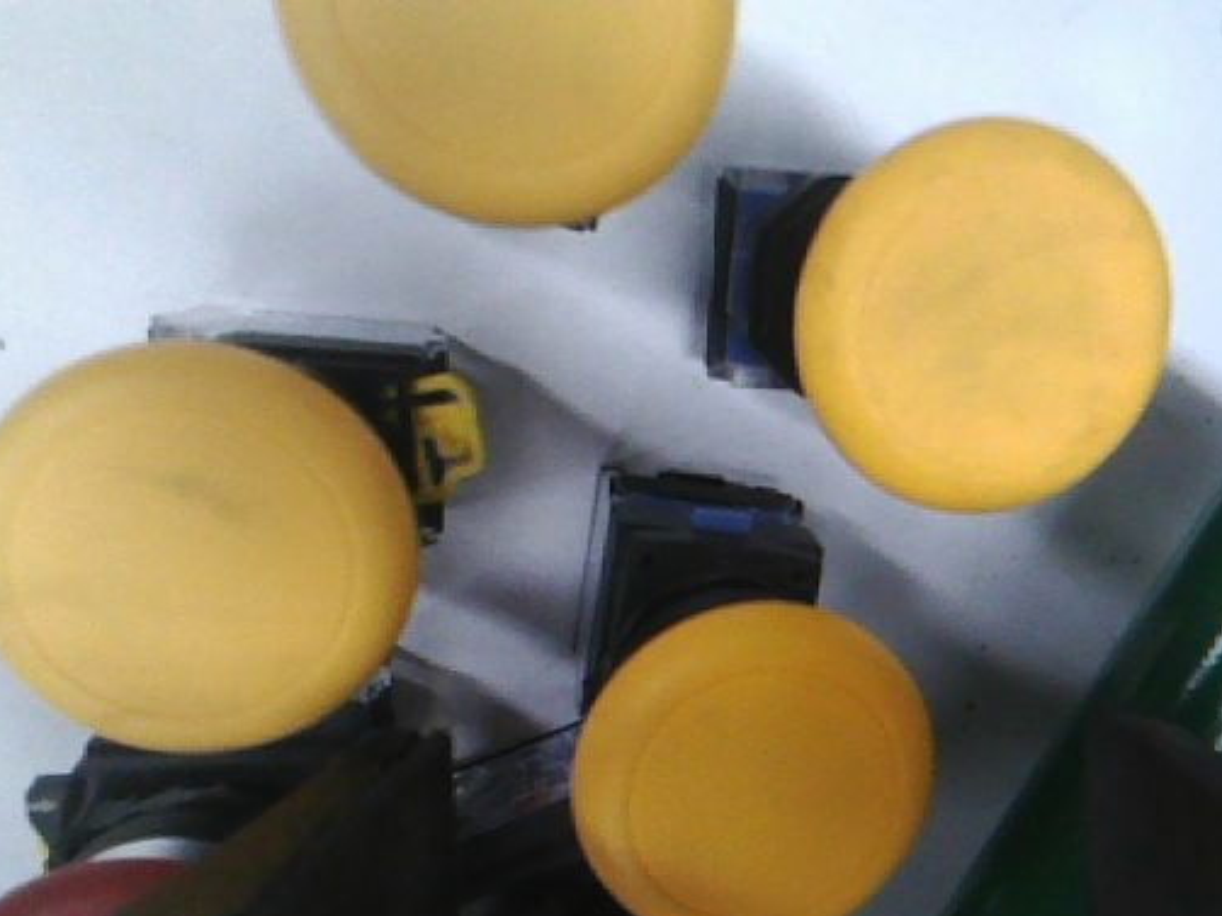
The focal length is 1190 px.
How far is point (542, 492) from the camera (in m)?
0.19
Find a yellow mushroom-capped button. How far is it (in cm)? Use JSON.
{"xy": [754, 766], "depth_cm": 12.4}
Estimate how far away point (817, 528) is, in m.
0.20
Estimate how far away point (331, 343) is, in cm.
15.0
